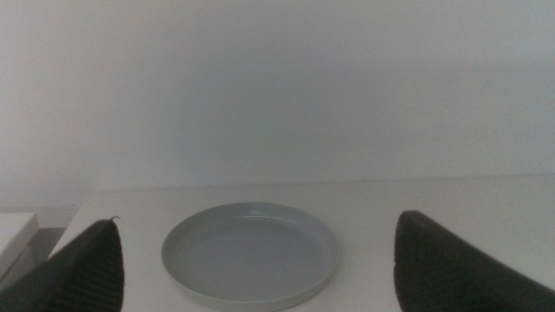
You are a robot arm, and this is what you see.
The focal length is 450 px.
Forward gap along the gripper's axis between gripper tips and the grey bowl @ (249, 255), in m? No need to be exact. Still 0.30 meters.
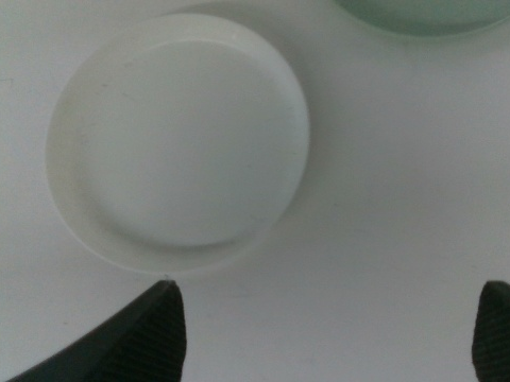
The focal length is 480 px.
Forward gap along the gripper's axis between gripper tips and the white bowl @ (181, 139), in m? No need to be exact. Still 0.24 meters.
